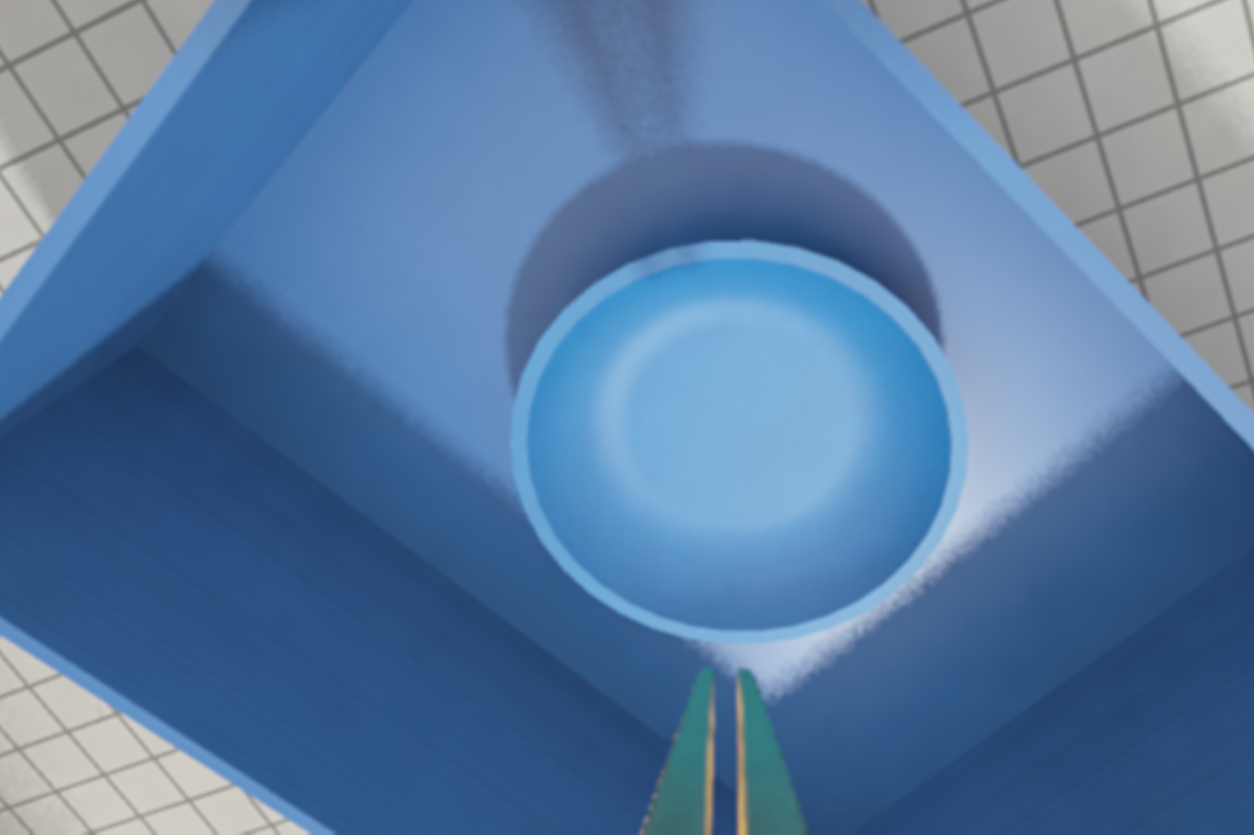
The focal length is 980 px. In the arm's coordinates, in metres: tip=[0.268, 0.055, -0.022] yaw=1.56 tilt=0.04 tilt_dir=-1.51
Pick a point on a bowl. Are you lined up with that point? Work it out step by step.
Bowl: at (740, 441)
Where the gripper would land: (738, 461)
Error right in the picture ≈ 0.001 m
Error up in the picture ≈ 0.004 m
Picture right, in the arm's axes = (cos(yaw), sin(yaw)) = (cos(1.56), sin(1.56)) = (0.011, 1.000)
Picture up, in the arm's axes = (-sin(yaw), cos(yaw)) = (-1.000, 0.011)
Move = error right * picture right + error up * picture up = 0.001 * (0.011, 1.000) + 0.004 * (-1.000, 0.011) = (-0.004, 0.001) m
New position = tip + move = (0.268, 0.055) + (-0.004, 0.001) = (0.264, 0.056) m
Distance to move = sqrt((-0.004)^2 + 0.001^2) = 0.004 m
Lined up (within 0.02 m)? 0.004 < 0.02, so yes
